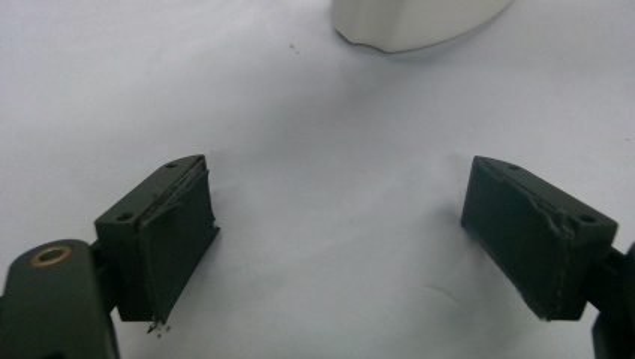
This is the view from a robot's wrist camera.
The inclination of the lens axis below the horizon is 67 degrees.
